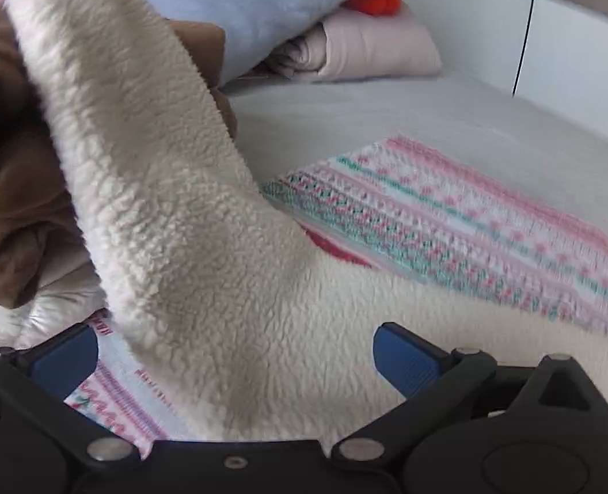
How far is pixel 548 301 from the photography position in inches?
11.78

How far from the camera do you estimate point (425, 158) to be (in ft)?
1.679

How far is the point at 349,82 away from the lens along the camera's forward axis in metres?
0.808

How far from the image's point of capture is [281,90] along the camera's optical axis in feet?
2.226

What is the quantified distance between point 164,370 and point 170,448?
0.322 ft

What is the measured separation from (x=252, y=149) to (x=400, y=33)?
64.0 cm

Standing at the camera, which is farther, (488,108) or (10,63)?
(488,108)

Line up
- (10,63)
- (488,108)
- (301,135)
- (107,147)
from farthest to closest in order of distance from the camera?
(488,108), (301,135), (107,147), (10,63)

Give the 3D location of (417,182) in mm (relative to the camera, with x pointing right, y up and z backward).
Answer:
(123, 67, -446)

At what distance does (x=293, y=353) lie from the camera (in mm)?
197

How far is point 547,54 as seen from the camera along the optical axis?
1.551 meters

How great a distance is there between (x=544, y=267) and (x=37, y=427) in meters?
0.387

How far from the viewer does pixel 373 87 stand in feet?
2.647

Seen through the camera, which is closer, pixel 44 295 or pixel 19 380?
pixel 19 380

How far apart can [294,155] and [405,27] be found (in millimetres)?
670

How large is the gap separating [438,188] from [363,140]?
0.428 ft

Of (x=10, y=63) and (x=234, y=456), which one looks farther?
(x=10, y=63)

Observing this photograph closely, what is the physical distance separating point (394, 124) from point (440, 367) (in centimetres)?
55.9

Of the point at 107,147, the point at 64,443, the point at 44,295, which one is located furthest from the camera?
the point at 44,295

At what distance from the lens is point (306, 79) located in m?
0.734

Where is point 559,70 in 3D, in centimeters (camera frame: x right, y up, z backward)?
(117.2, 74.3, -154.0)

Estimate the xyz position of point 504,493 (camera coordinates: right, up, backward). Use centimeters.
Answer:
(3.1, -3.6, -5.1)

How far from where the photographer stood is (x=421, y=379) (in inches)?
4.55
